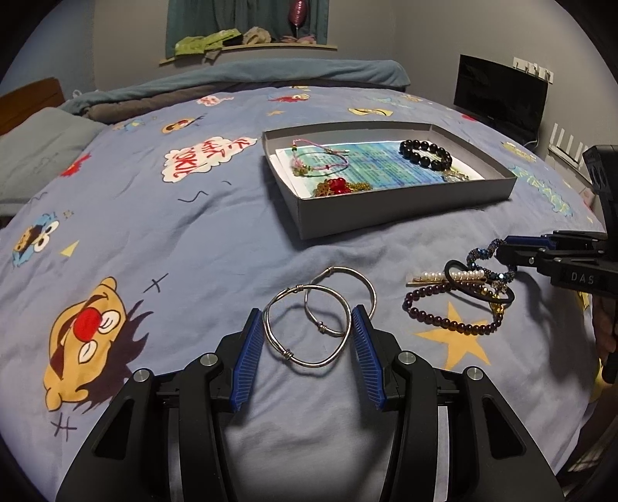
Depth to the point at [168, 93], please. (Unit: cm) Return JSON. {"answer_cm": 70.5}
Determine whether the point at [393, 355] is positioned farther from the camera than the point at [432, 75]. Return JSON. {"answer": false}
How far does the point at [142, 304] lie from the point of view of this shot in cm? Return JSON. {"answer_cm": 12.7}
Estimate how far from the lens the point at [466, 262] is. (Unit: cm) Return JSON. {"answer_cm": 15.9}
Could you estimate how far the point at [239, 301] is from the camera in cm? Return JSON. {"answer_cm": 13.9}
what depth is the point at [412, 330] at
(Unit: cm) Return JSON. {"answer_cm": 12.8}
